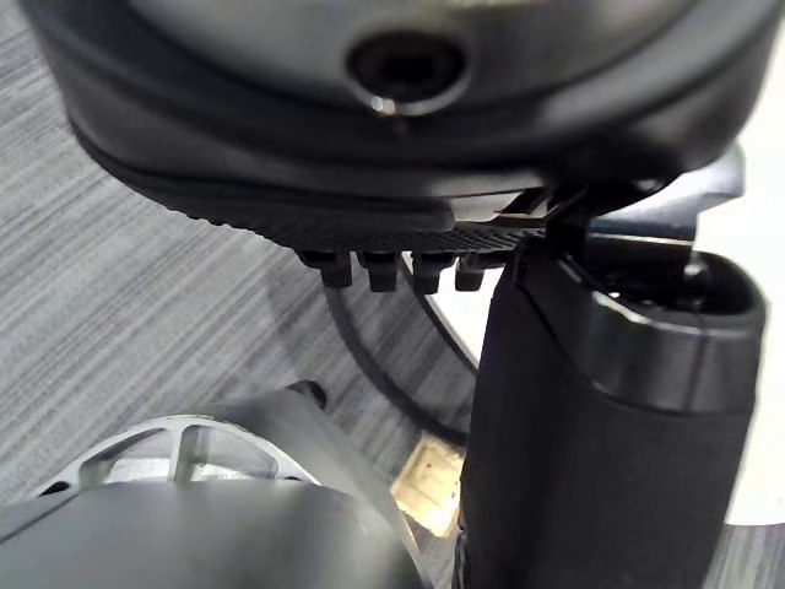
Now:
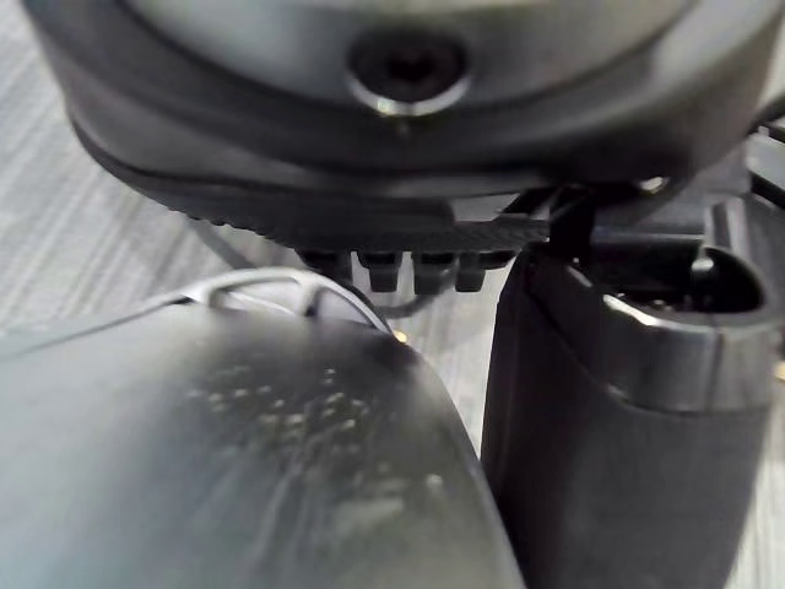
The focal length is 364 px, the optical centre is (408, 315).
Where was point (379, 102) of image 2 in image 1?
moved
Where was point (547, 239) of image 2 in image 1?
on the gripper
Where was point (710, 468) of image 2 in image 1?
moved
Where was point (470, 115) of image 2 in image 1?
on the gripper
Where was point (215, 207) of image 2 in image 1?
on the gripper
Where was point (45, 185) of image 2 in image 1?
hidden
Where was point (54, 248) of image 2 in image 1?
[194, 257]
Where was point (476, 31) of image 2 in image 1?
on the gripper
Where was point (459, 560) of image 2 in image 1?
out of view
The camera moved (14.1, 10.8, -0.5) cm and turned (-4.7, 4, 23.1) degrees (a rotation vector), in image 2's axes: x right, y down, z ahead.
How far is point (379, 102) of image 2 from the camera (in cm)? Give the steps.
Match in image 1: it moved, so can't triangulate
Depth ≈ 4.6 cm
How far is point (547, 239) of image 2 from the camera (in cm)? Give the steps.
Match in image 1: it moves with the camera, so can't triangulate
Depth ≈ 6.5 cm
